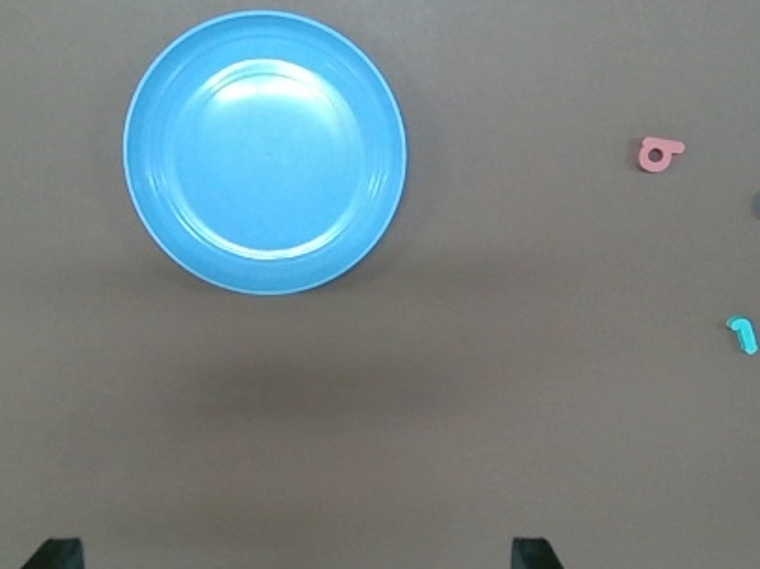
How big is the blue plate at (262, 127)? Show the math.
Physical size ≈ 19.7 cm
Opposite edges: (124, 152), (406, 152)
Size in the image = 406 − 124 = 282 px
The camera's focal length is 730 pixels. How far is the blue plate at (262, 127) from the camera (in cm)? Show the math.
Distance from the camera = focal length × physical size / size in the image = 730 × 19.7 / 282 = 51.0 cm
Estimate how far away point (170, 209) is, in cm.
52.1
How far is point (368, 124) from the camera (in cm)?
51.6
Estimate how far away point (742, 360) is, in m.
0.579
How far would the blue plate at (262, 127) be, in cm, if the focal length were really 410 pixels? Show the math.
Distance from the camera = focal length × physical size / size in the image = 410 × 19.7 / 282 = 28.6 cm
